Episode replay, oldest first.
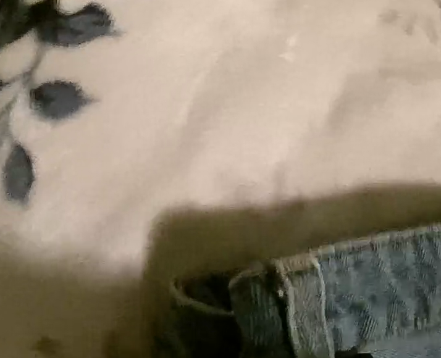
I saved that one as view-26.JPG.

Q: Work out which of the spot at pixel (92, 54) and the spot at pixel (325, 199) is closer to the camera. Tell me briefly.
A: Closer: the spot at pixel (92, 54)
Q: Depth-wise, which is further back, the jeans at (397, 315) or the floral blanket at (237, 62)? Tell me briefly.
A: The floral blanket, by depth.
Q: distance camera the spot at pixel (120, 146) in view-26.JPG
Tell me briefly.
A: It's roughly 11.3 cm from the lens.
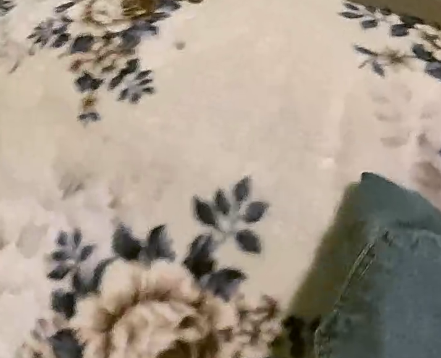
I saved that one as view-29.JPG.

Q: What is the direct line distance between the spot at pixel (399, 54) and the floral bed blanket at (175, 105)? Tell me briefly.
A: My estimate is 18.8 cm.
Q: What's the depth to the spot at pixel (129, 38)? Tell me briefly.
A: Somewhere near 33.1 cm.
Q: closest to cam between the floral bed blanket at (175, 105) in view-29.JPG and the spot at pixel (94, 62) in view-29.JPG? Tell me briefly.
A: The floral bed blanket at (175, 105) in view-29.JPG is in front.
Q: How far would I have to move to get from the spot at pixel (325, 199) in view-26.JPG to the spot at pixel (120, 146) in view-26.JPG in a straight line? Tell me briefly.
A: It comes to 7.6 cm.
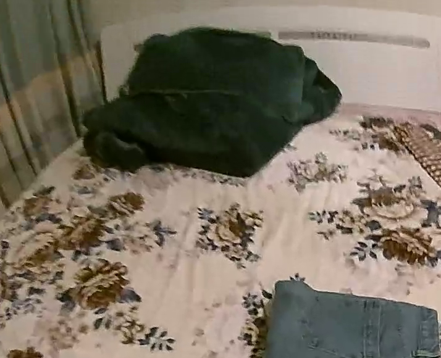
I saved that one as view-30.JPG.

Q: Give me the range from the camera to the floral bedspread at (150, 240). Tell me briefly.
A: Approximately 95.9 cm.
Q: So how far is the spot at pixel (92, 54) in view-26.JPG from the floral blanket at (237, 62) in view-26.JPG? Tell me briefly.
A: Somewhere around 5.1 cm.
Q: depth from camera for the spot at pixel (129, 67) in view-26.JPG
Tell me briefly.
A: The spot at pixel (129, 67) in view-26.JPG sits about 11.8 cm away.
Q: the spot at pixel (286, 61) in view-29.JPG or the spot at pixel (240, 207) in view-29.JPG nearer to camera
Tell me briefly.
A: Looks like the spot at pixel (240, 207) in view-29.JPG.
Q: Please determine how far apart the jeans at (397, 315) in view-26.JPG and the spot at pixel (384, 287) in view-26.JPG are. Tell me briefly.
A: Approximately 1.2 cm.
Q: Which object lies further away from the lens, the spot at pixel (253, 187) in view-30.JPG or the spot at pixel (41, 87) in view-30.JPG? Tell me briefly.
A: The spot at pixel (41, 87) in view-30.JPG lies farther out.
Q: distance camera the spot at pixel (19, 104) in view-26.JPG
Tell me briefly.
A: Looks like 10.3 cm.
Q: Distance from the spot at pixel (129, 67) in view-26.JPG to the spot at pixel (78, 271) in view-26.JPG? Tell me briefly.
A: Best guess: 6.5 cm.
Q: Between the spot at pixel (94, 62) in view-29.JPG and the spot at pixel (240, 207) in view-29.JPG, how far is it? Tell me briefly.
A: My estimate is 20.2 cm.
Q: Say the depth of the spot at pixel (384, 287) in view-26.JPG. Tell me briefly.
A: That's 10.6 cm.
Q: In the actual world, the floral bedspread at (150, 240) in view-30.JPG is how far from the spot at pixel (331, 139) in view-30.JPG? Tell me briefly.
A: 77.3 cm or so.
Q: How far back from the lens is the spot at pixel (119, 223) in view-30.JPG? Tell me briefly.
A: 104.8 cm.
